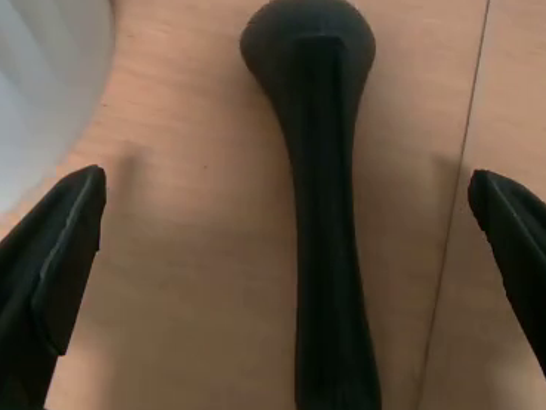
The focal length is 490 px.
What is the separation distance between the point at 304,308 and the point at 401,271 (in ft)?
0.111

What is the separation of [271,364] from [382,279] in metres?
0.042

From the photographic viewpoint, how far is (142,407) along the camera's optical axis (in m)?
0.134

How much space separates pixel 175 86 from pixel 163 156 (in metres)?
0.028

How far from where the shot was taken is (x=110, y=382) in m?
0.136

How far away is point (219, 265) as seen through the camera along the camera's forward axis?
15.1cm

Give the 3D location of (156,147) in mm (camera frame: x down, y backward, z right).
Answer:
(-21, -172, -42)

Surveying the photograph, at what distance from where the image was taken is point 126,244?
0.154 meters

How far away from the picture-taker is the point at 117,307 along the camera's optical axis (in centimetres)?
14.5

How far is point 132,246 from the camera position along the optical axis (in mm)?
154

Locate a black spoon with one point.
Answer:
(324,196)

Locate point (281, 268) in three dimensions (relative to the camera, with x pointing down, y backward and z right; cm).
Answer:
(2.0, -15.1, 0.3)

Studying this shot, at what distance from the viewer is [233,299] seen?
0.146 metres

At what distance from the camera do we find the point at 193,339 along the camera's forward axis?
5.53 inches

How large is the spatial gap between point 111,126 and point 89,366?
0.274 feet
